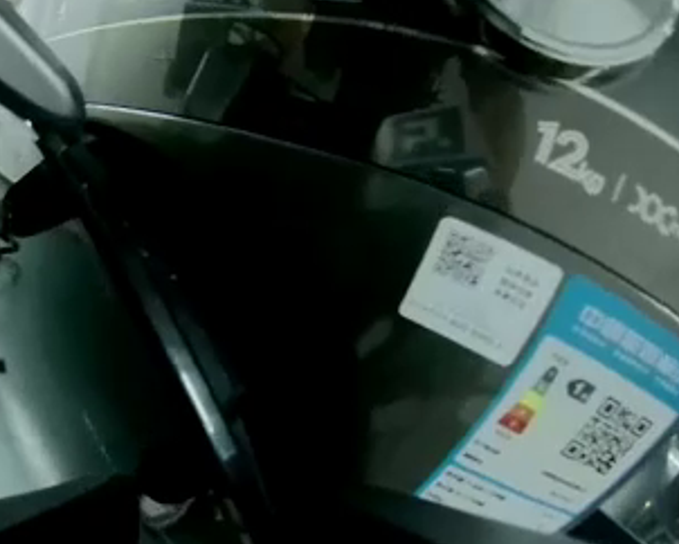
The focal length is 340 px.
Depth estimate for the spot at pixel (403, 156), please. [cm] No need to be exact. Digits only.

10

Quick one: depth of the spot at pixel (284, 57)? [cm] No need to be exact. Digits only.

10

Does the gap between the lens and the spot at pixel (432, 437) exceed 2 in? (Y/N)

Y

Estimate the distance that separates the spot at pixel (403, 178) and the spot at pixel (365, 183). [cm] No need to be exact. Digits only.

1

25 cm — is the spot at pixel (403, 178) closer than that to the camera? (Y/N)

Y

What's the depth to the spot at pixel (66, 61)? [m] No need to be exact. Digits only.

0.14

